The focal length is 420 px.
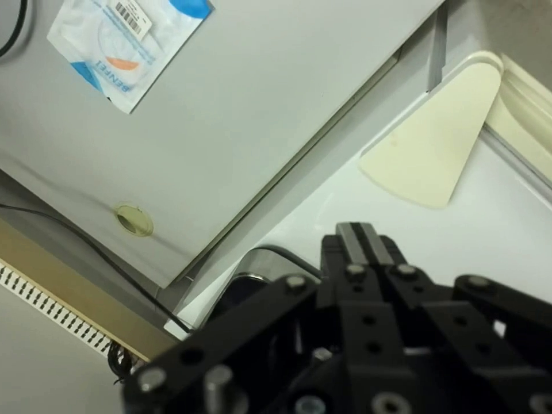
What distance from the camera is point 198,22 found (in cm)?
48.2

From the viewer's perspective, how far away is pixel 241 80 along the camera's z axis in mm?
504

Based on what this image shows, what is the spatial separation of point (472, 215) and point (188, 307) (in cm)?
35.3

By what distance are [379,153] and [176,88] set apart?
30.1cm

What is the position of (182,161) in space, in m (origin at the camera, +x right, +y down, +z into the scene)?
(-0.130, -0.063, 0.587)

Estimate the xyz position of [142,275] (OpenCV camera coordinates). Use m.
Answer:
(-0.239, 0.122, 0.758)

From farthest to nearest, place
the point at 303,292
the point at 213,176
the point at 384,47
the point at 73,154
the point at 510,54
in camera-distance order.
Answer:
the point at 73,154 → the point at 213,176 → the point at 384,47 → the point at 510,54 → the point at 303,292

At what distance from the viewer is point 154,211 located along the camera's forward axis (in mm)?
656

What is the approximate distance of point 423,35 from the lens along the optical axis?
436mm

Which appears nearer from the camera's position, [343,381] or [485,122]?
[343,381]

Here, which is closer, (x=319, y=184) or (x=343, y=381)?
(x=343, y=381)

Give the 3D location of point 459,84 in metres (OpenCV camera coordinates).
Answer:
(0.129, -0.086, 0.297)

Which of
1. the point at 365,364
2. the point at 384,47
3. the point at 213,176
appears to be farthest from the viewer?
the point at 213,176

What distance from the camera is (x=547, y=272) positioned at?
0.361 metres

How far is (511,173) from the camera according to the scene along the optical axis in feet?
1.069

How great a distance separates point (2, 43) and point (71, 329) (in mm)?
417

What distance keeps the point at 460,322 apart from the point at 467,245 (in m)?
0.294

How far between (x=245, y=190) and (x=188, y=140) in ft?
0.332

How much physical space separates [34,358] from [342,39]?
598 mm

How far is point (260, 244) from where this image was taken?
1.379 feet

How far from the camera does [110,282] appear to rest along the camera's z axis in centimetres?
71.3

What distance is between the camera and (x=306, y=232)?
39.5 centimetres

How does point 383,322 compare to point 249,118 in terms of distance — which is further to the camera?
point 249,118
